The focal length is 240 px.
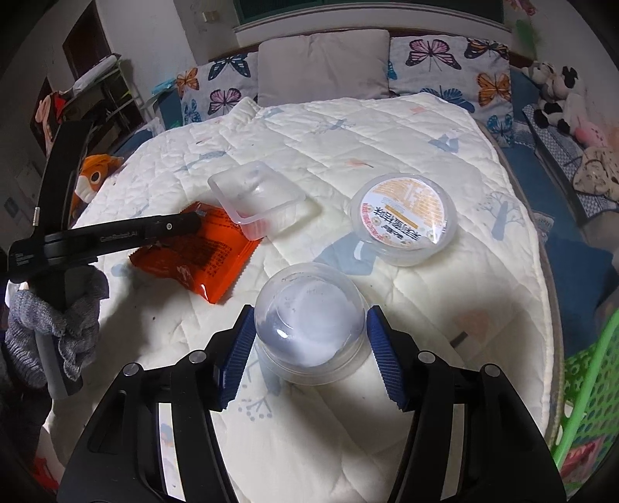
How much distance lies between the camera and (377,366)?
120mm

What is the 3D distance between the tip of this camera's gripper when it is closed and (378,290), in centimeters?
4.7

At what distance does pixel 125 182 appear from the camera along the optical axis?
37.3cm

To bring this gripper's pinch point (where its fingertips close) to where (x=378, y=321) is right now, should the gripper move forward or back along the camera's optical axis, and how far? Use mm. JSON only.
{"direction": "back", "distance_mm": 27}

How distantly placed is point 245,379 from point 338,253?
10.7 centimetres

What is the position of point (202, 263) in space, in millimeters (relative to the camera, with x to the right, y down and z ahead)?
(-83, 11, 170)

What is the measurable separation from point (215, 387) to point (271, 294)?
6.4cm

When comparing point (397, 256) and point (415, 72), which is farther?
point (415, 72)

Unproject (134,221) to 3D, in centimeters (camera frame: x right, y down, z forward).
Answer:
(-11.8, -1.9, 12.6)

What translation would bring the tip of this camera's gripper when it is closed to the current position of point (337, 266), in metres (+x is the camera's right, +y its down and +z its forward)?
(0.017, -0.025, 0.035)

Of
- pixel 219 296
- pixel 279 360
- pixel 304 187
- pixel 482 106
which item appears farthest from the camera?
pixel 482 106

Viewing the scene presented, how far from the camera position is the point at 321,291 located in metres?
0.114

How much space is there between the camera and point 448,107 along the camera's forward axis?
0.291m

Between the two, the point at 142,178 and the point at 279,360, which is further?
the point at 142,178

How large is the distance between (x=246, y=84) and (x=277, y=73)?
0.172 m

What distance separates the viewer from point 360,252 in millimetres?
167

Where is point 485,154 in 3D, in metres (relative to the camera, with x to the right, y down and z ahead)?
(0.207, -0.112, 0.211)

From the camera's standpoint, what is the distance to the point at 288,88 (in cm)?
83.8

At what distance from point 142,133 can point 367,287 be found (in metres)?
1.821

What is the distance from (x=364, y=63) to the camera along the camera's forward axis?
69.8cm

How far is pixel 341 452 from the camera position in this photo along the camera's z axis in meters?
0.094

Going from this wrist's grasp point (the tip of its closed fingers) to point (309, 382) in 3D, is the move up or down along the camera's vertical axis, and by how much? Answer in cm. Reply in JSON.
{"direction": "down", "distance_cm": 3.9}

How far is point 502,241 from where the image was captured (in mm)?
146

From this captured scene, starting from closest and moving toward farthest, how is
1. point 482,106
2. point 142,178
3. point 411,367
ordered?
point 411,367 → point 142,178 → point 482,106

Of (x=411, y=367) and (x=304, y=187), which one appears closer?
(x=411, y=367)

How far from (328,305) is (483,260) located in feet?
0.405

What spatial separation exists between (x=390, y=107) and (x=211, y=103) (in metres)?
0.999
